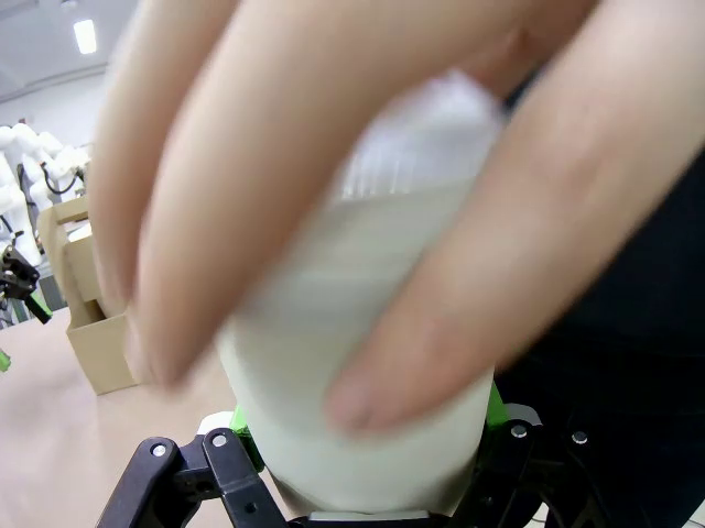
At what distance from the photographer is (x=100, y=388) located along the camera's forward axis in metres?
0.405

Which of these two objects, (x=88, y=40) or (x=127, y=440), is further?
(x=88, y=40)

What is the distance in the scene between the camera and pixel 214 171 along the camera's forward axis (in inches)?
2.10

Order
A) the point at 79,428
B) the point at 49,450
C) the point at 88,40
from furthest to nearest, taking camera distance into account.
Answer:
the point at 88,40 > the point at 79,428 > the point at 49,450

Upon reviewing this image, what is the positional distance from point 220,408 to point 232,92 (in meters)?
0.384

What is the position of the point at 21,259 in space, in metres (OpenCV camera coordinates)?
(-0.399, -0.016, 0.368)

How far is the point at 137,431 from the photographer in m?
0.346

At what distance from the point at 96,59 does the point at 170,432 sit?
5.939m

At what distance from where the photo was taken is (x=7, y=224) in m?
1.486

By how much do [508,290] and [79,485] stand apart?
15.66 inches

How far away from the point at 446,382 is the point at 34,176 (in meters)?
2.801

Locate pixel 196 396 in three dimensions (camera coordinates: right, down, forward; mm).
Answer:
(-168, 135, 400)

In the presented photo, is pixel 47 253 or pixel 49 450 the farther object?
pixel 47 253

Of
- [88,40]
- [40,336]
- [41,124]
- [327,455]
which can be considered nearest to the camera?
[327,455]

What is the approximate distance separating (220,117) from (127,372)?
459 mm

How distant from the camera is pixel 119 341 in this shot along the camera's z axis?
39.9 centimetres

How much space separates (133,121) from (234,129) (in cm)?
2.2

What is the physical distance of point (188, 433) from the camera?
0.344 meters

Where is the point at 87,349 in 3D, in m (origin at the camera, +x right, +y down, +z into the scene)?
(-0.301, 0.088, 0.383)

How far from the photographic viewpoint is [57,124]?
14.889 feet

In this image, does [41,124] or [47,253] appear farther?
[41,124]

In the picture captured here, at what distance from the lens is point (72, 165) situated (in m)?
1.698

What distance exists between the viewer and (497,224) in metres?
0.054
